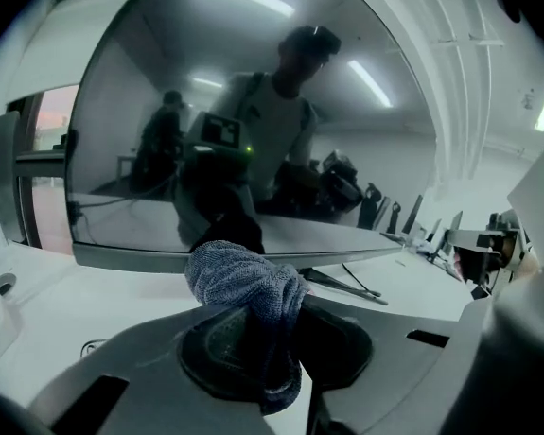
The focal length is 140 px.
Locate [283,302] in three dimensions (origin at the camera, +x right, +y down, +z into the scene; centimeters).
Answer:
(0.6, 4.7, 7.1)

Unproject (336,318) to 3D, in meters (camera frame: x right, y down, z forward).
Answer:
(0.032, 0.050, 0.058)

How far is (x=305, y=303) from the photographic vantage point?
0.238 ft

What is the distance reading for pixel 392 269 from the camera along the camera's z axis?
47.0 centimetres

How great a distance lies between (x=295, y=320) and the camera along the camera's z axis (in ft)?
0.22

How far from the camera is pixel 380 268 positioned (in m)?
0.46

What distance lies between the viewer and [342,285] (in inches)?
10.67

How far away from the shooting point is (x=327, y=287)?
27.7 cm

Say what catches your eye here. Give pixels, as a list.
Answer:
- bunched blue-grey cloth (246, 284)

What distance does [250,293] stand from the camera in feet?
0.24

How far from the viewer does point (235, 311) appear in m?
0.07
